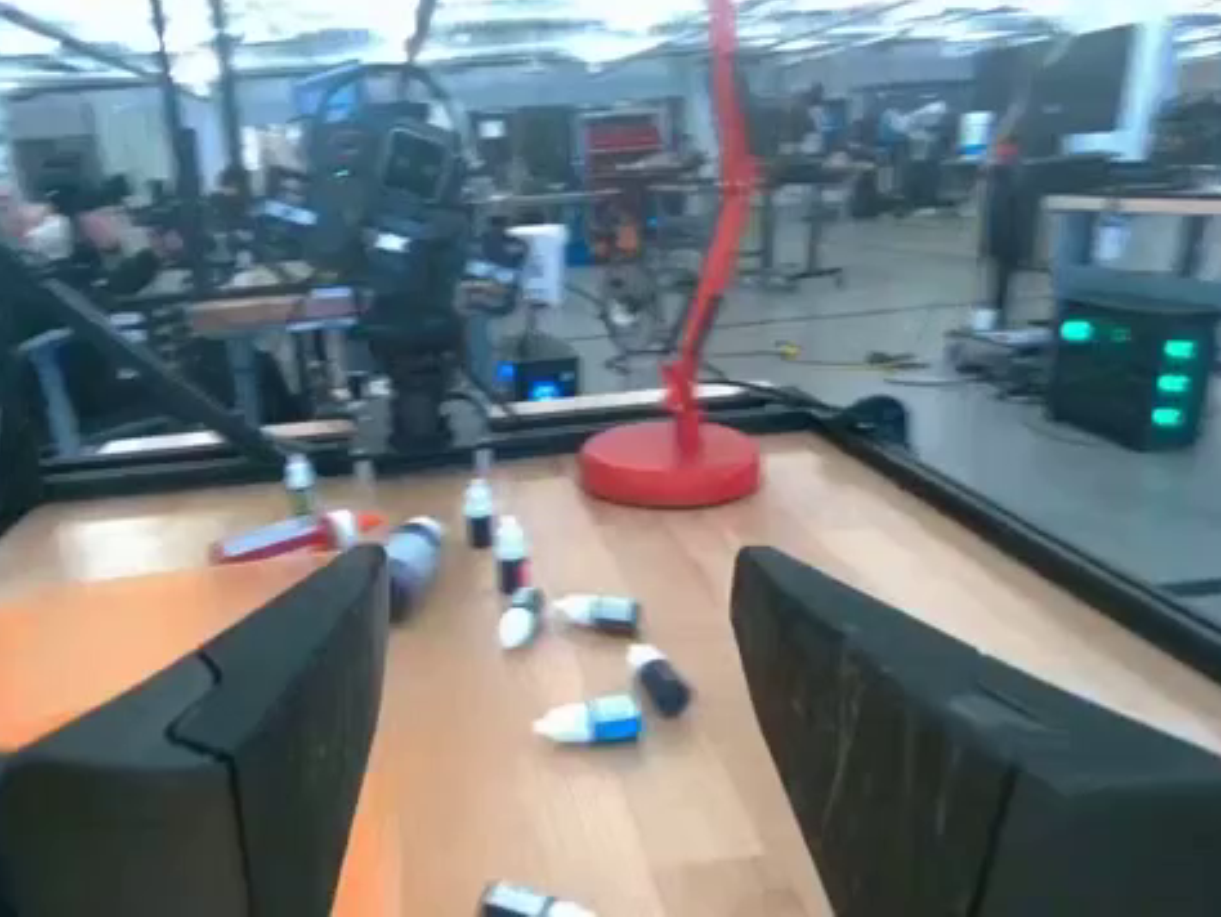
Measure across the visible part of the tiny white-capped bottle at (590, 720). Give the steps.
Physical size ≈ 4.8 cm
Endpoints: (534, 727), (639, 715)
Size in the image = √((639 - 534)² + (727 - 715)²) = 106 px
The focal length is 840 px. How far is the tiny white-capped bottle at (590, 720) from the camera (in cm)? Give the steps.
Distance from the camera = focal length × physical size / size in the image = 840 × 4.8 / 106 = 38.0 cm
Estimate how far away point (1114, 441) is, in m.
3.058
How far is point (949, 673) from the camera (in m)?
0.071
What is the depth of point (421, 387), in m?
0.746
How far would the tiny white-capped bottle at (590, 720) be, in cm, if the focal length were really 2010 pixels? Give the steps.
Distance from the camera = focal length × physical size / size in the image = 2010 × 4.8 / 106 = 91.0 cm
